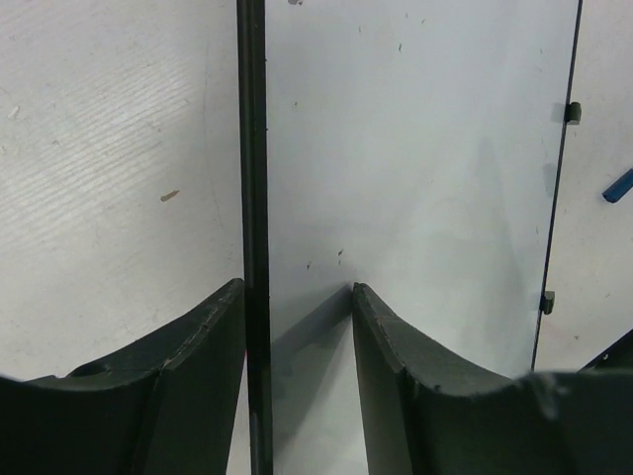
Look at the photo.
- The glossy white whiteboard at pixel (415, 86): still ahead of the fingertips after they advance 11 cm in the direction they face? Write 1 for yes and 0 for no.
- 0
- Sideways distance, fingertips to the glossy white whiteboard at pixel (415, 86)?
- Roughly 0.044 m to the right for the glossy white whiteboard at pixel (415, 86).
